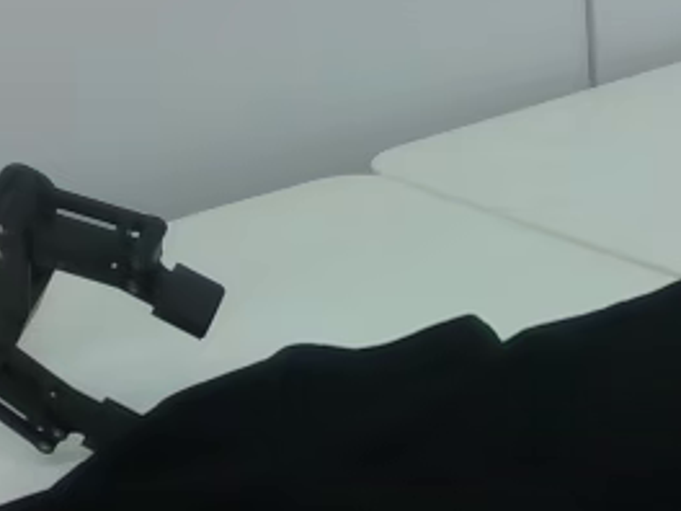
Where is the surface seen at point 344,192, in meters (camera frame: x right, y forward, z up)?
(0.002, 0.824, 0.033)

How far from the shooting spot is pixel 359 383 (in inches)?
22.28

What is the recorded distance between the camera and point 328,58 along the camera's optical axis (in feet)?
2.945

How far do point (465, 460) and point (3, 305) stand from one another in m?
0.162

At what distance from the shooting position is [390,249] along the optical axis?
727 mm

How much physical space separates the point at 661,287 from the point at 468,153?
0.246 m

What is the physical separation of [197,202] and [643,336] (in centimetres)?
36.6

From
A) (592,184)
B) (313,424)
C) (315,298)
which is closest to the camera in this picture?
(313,424)

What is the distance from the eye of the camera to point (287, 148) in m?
0.900

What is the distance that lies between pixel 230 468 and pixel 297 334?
131mm

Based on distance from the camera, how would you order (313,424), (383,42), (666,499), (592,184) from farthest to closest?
1. (383,42)
2. (592,184)
3. (313,424)
4. (666,499)

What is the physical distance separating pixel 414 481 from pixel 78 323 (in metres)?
0.244

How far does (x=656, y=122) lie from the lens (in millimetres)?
868

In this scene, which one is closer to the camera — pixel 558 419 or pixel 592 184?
pixel 558 419

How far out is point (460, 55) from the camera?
3.062 feet

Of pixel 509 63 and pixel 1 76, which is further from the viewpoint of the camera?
pixel 509 63

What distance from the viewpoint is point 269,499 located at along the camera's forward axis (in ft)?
1.611

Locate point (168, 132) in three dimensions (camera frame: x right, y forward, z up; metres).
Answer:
(-0.095, 0.868, 0.068)

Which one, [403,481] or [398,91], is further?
[398,91]

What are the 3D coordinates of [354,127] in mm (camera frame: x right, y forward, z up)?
(8, 915, 74)

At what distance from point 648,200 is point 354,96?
0.227m

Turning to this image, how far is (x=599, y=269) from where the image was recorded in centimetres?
66.3

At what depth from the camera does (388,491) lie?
48.7 cm
